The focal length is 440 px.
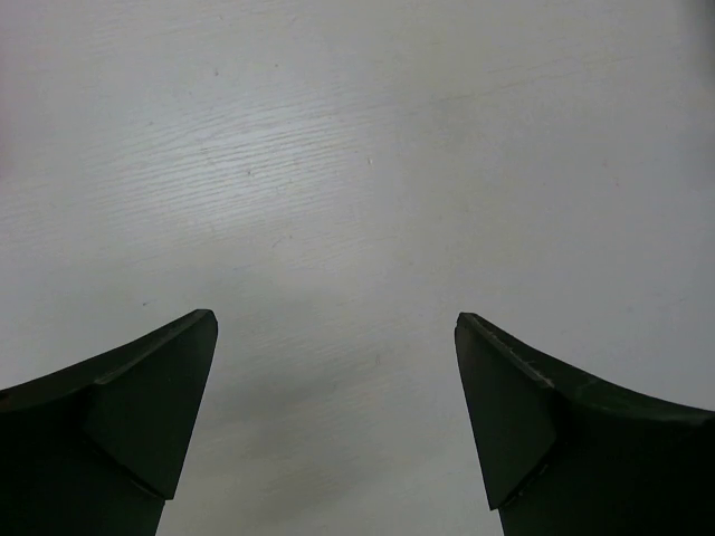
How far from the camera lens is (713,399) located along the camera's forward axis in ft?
1.35

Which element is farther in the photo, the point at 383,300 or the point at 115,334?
the point at 383,300

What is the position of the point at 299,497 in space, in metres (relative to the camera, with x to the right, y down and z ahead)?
(-0.036, 0.167, 0.323)

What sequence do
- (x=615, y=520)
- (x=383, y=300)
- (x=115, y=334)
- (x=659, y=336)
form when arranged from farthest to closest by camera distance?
(x=659, y=336) → (x=383, y=300) → (x=115, y=334) → (x=615, y=520)

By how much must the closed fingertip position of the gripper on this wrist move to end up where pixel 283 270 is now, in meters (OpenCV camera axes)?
(-0.042, -0.018, 0.170)

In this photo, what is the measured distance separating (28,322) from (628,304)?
1.543 ft

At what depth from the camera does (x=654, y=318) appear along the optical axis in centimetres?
39.5

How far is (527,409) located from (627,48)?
43.1 cm

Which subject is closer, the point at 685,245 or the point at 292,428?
the point at 292,428

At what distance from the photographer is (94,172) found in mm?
290

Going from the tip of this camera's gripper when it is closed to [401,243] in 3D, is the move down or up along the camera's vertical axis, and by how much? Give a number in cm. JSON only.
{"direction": "up", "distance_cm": 3.9}

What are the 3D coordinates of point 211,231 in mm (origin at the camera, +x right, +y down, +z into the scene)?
(-96, -28, 307)

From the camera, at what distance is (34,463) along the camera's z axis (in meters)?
0.07

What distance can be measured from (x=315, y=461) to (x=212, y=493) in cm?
7.5

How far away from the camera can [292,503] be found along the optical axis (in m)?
0.32

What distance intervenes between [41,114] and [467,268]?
320 mm

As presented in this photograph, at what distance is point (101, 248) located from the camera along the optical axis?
29.1 cm

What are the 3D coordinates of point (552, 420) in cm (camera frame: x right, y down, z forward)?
(3.7, 2.7, 7.9)

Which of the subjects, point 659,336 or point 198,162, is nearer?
point 198,162

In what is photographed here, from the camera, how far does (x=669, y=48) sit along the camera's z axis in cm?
39.8

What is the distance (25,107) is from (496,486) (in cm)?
34.1

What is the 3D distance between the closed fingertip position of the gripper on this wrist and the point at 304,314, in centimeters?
17.6

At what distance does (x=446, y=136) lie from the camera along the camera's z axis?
34.7 cm

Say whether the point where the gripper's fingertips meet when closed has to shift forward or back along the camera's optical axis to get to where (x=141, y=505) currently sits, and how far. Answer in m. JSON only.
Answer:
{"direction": "back", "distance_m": 0.050}

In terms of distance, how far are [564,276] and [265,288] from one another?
251 mm

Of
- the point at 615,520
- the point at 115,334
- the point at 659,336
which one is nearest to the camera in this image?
the point at 615,520

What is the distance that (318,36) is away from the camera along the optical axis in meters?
0.32
